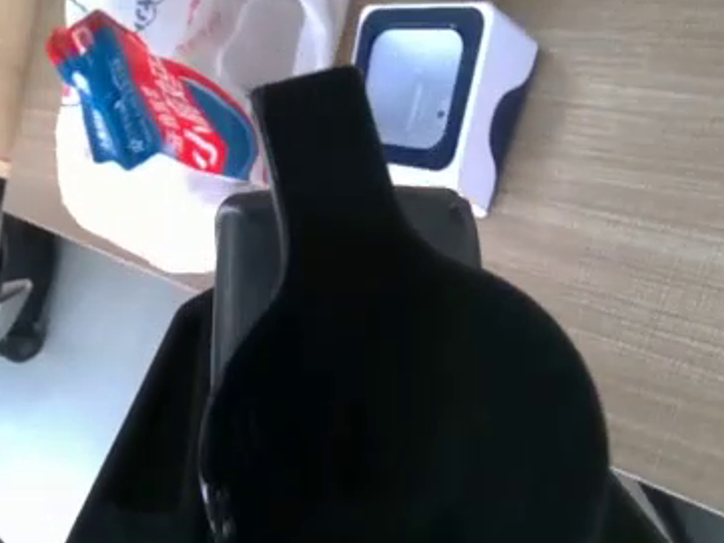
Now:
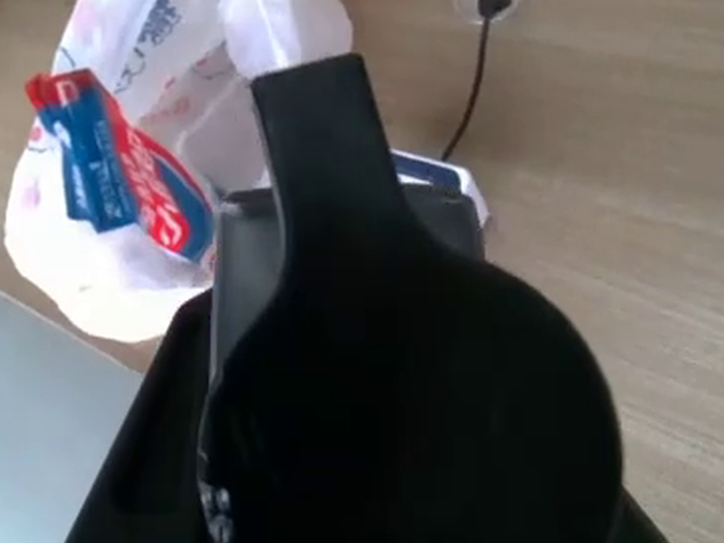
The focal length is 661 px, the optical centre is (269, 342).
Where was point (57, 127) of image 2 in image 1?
[75, 77]
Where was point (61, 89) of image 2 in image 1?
[77, 38]
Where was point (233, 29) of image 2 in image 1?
out of view
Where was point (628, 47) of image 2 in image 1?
out of view
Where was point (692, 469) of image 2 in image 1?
out of view
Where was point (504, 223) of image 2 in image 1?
[558, 54]
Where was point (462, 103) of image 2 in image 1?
out of view
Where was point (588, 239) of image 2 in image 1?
[660, 46]
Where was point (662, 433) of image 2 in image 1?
out of view
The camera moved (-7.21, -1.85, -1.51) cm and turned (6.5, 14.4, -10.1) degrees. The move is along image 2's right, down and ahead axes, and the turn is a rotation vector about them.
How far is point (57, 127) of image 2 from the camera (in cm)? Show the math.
Same point in image 1: (75, 77)
Lens distortion: small
With the camera's turn undone = (75, 77) rotated by (-6.5, -14.4, 10.1) degrees = (-61, 92)
Shift in x = -61 − 57 = -118 px
Pixels from centre = -61 − 269 = -330 px
Depth = (focal length × move right − pixels from centre × move ahead) / shift = (661 × (-7.21) − (-330) × (-1.51)) / (-118) = (-4765.81 − 498.3) / (-118) = -5264.11 / (-118) = 44.6 cm
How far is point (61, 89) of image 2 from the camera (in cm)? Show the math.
Same point in image 1: (77, 38)
Lens distortion: small
With the camera's turn undone = (77, 38) rotated by (-6.5, -14.4, 10.1) degrees = (-50, 55)
Shift in x = -50 − 61 = -111 px
Pixels from centre = -50 − 269 = -319 px
Depth = (focal length × move right − pixels from centre × move ahead) / shift = (661 × (-7.21) − (-319) × (-1.51)) / (-111) = (-4765.81 − 481.69) / (-111) = -5247.5 / (-111) = 47.3 cm
